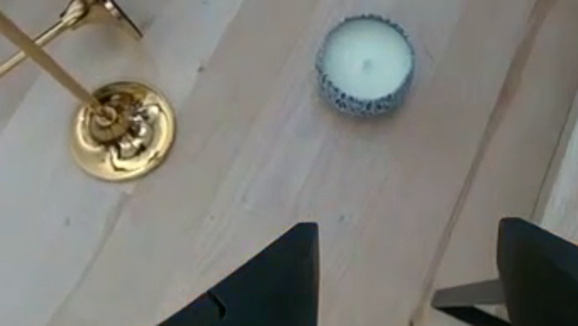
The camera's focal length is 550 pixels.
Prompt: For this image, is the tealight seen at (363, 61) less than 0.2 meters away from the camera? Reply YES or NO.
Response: NO

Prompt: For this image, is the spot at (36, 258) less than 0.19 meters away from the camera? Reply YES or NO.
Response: NO

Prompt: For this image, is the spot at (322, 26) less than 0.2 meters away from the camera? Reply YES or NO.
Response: NO

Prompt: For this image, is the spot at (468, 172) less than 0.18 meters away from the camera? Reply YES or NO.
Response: NO

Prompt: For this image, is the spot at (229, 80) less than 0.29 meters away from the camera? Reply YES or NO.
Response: NO

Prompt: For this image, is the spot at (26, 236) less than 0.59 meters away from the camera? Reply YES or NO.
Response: YES

